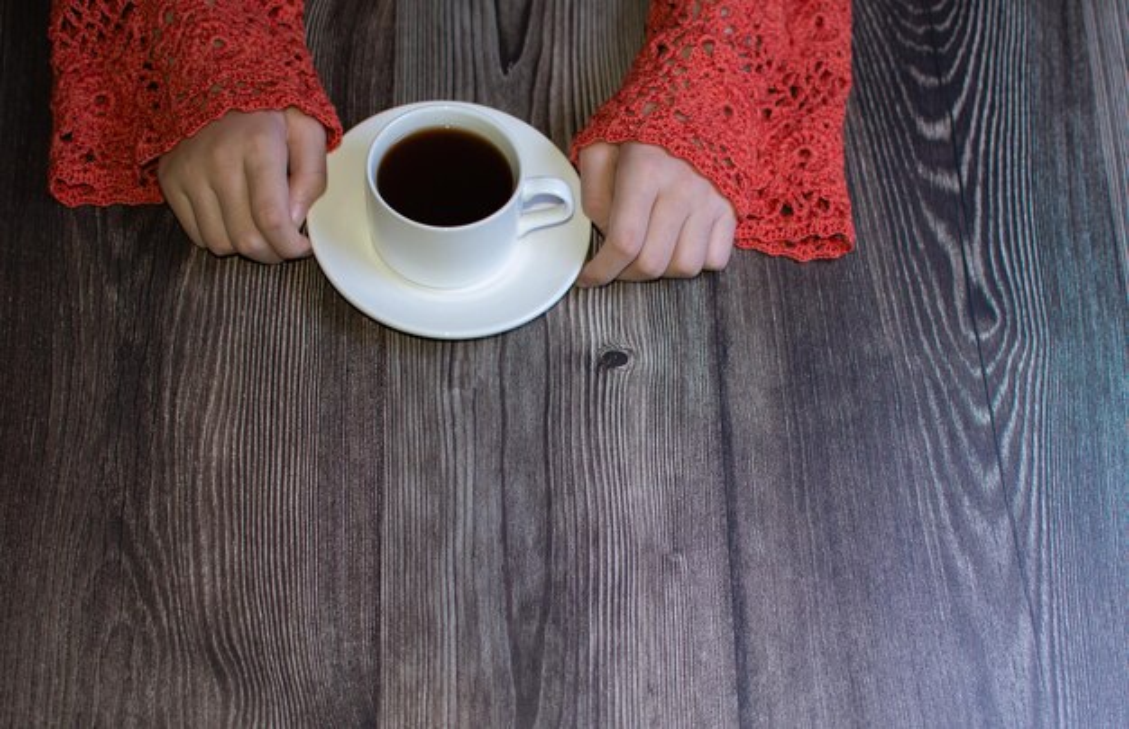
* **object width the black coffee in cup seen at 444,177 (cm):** 7.2
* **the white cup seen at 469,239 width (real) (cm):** 9.4
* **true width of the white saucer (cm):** 14.9
